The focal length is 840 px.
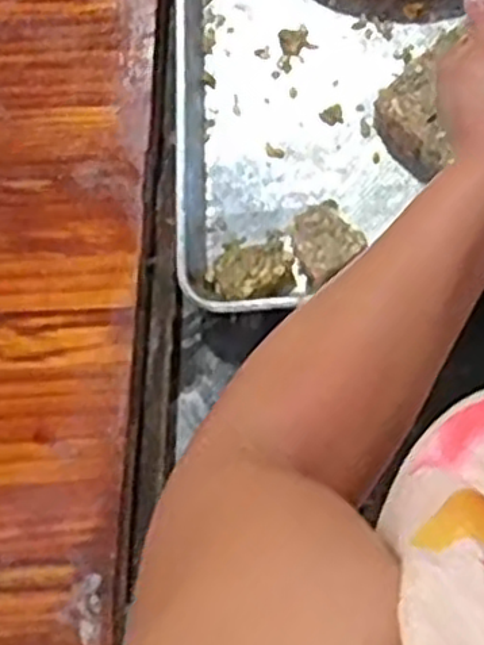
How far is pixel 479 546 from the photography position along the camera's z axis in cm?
21.3

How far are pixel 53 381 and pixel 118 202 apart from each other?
143mm

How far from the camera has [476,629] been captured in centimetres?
18.4

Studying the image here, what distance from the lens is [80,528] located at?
2.183ft

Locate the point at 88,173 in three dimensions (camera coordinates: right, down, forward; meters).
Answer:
(-0.123, -0.123, 0.701)

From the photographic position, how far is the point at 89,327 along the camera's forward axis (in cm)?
68.6

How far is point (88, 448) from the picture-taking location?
0.67 metres

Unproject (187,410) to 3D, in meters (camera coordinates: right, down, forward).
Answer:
(-0.040, 0.065, 0.720)

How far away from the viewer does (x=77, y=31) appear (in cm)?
72.0

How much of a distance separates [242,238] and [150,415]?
153 millimetres

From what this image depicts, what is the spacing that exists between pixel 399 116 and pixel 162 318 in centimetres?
25.2

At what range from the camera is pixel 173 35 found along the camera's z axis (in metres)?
0.72

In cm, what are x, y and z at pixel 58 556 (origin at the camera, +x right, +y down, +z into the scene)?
(-12.2, 15.5, 66.6)

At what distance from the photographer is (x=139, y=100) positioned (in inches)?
28.04

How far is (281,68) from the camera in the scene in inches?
28.64
